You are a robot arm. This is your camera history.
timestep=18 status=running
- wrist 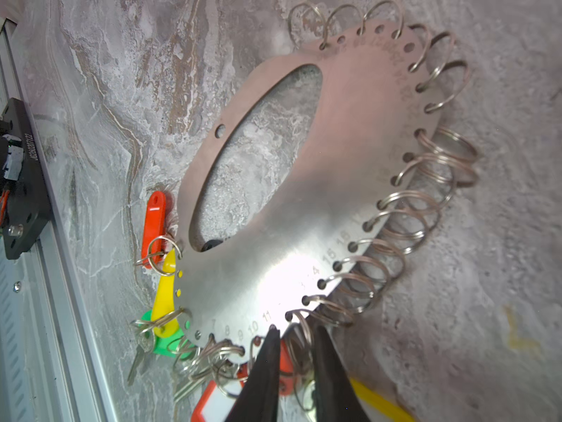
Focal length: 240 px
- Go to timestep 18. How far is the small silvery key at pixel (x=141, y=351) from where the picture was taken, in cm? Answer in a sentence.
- The camera depth at the small silvery key at pixel (x=141, y=351) is 16.3 centimeters.
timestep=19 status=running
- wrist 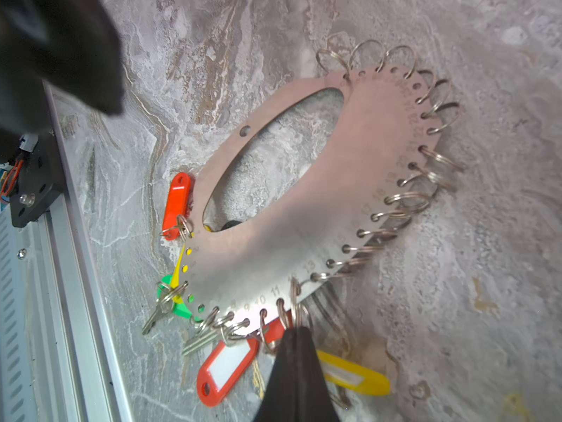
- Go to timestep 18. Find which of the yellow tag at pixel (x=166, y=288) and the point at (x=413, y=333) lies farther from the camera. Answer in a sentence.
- Of the yellow tag at pixel (x=166, y=288) and the point at (x=413, y=333), the camera is farther from the yellow tag at pixel (x=166, y=288).
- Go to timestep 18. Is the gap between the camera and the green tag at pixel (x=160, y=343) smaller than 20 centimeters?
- yes
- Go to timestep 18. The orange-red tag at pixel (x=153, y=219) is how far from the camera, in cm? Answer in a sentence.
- The orange-red tag at pixel (x=153, y=219) appears at a camera distance of 16.5 centimeters.
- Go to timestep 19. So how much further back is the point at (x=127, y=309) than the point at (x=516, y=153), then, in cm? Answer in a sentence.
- Along the optical axis, the point at (x=127, y=309) is offset behind the point at (x=516, y=153) by 8.2 centimeters.
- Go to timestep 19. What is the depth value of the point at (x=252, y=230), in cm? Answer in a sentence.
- The photo places the point at (x=252, y=230) at a depth of 14.3 centimeters.
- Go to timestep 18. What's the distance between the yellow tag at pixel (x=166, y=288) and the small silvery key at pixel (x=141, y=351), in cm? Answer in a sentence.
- Measured in 3D, the distance from the yellow tag at pixel (x=166, y=288) to the small silvery key at pixel (x=141, y=351) is 5.0 centimeters.
